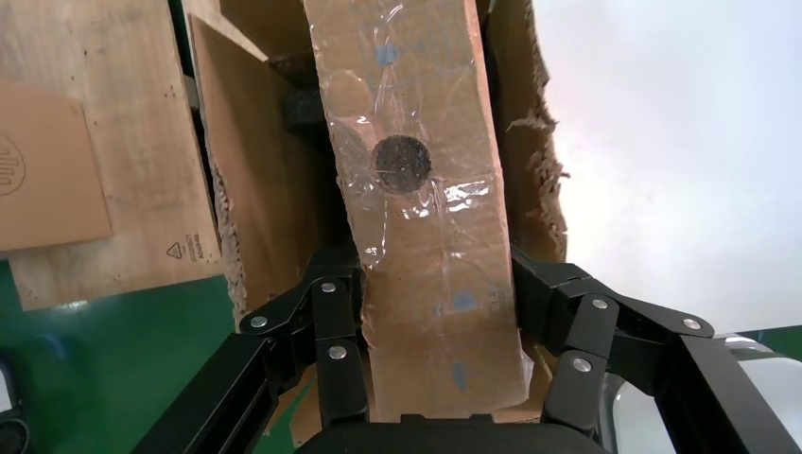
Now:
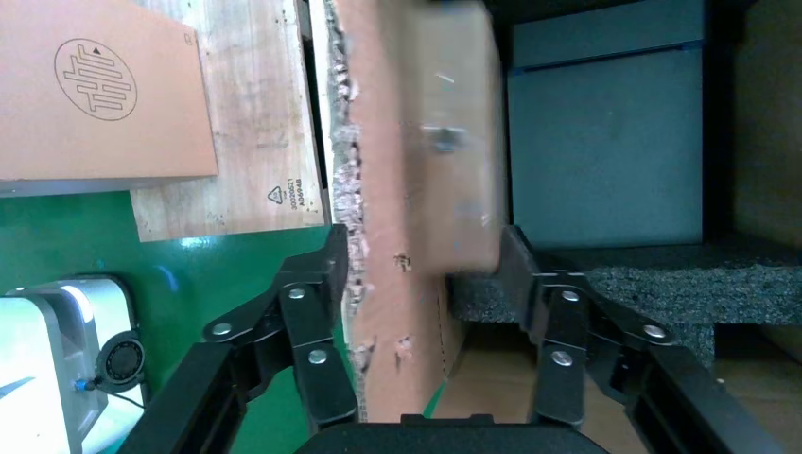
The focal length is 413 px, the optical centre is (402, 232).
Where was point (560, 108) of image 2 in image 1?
hidden
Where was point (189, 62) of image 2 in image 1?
[77, 133]
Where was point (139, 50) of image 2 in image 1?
[23, 126]
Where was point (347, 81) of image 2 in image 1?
[226, 201]
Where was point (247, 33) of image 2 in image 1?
[136, 105]
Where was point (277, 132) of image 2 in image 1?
[172, 193]
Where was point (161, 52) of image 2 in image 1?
[46, 126]
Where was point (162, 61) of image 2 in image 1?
[48, 135]
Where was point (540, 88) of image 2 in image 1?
hidden
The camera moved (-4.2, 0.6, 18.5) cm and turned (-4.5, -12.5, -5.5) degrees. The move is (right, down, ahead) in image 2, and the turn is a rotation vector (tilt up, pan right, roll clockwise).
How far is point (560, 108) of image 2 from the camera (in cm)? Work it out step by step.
Match in image 1: hidden, so can't triangulate
Depth ≈ 37.9 cm
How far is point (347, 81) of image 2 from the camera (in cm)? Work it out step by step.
Match in image 1: (226, 201)
Lens distortion: small
Corrected for the turn = (226, 201) rotated by (4.5, 12.5, 5.5) degrees = (329, 159)
Parallax in y = 159 − 81 = 78 px
Pixels from centre = 159 − 232 = -73 px
Depth = (focal length × move down − pixels from centre × move ahead) ÷ parallax = (413 × 0.6 − (-73) × 18.5) ÷ 78 = (247.8 − (-1350.5)) ÷ 78 = 1598.3 ÷ 78 = 20.5 cm
